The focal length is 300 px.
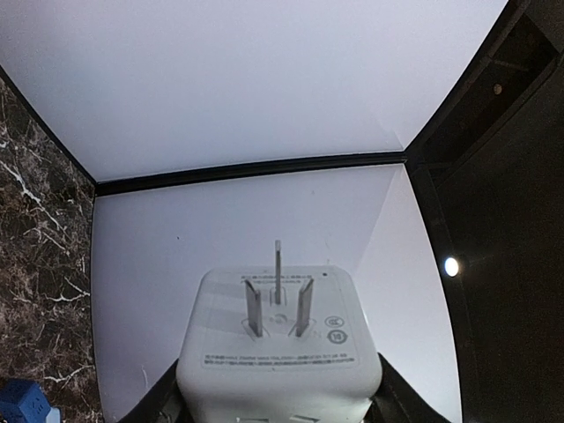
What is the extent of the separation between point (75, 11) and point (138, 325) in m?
0.694

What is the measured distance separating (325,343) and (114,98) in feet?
1.996

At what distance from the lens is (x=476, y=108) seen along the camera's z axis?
1945 mm

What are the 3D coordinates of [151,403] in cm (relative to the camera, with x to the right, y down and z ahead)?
(-3.5, 5.5, 7.0)

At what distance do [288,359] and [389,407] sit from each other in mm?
35

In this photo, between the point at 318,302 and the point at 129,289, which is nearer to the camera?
the point at 318,302

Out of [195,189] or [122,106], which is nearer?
[122,106]

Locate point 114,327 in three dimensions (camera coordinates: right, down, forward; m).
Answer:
(-0.413, 0.296, 0.667)

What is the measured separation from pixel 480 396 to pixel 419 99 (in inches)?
101.97

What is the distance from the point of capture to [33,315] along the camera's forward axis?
1.295 feet

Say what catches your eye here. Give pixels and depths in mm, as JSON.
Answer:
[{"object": "white plug", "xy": [277, 352], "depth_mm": 76}]

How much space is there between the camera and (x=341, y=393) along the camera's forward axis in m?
0.068

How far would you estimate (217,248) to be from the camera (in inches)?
30.58

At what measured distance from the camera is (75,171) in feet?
2.052

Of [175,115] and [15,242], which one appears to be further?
[175,115]

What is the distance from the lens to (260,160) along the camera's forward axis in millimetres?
851

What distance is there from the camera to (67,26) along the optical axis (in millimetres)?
336

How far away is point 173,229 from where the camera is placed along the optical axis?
0.790m
